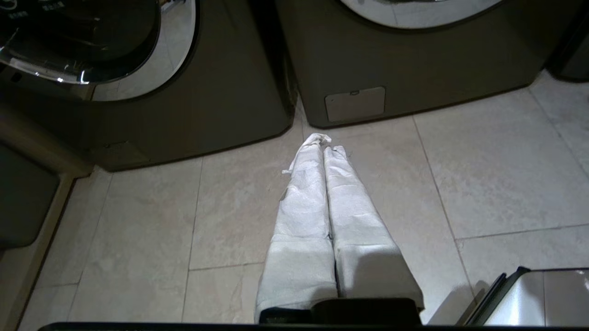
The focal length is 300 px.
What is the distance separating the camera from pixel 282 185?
88.1cm

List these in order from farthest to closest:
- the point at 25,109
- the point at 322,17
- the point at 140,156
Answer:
the point at 140,156, the point at 25,109, the point at 322,17

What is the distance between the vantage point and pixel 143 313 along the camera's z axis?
0.770m

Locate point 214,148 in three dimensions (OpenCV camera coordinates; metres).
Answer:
(-0.260, -0.059, 0.953)

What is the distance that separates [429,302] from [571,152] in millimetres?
528

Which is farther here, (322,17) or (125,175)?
(125,175)

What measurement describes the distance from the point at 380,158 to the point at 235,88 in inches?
17.32

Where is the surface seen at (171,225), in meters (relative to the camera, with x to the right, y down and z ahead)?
(-0.368, 0.175, 0.885)

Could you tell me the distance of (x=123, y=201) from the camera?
38.10 inches

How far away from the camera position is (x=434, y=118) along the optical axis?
88.4 centimetres

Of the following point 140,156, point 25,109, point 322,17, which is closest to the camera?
point 322,17

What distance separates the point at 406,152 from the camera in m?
0.845

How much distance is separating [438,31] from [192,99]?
0.608m

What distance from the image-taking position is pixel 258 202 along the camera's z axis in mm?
864

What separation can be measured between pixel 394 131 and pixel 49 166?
3.644 feet

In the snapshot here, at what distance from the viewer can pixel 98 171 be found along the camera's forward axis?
3.472 ft

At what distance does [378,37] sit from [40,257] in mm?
1140

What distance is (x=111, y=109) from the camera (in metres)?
0.762

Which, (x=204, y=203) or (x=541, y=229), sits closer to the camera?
(x=541, y=229)

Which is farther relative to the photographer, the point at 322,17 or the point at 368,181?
the point at 368,181

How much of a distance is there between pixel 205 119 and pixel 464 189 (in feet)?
2.342

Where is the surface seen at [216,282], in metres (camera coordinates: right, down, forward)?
(-0.204, 0.300, 0.770)

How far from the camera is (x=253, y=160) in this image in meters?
0.945
